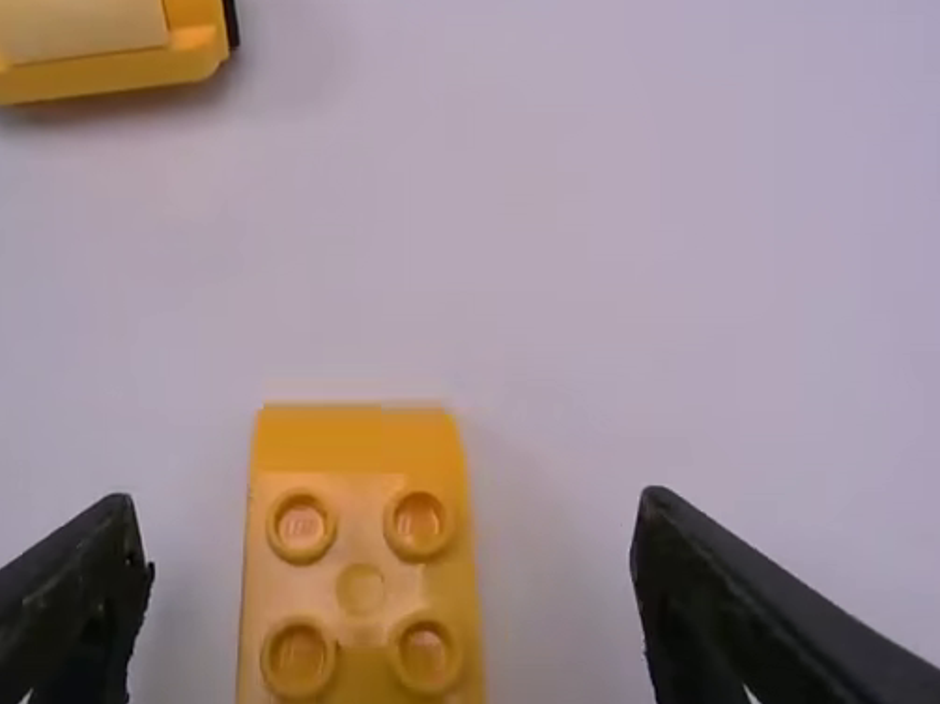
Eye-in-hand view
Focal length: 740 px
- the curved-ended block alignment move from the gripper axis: left by 0.4 cm, down by 0.4 cm
